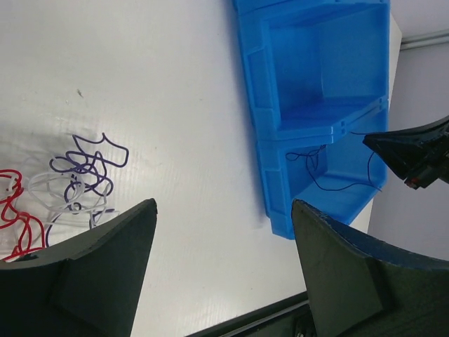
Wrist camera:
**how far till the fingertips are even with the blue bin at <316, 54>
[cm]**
Looks like 38.4 centimeters.

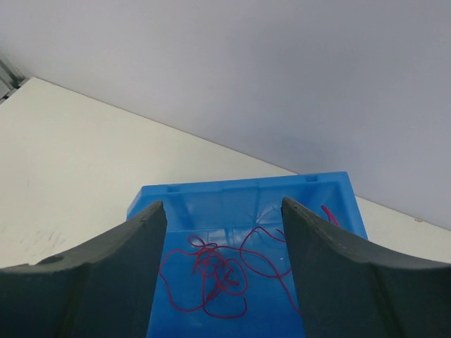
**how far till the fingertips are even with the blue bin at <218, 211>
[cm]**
Looks like 8.1 centimeters.

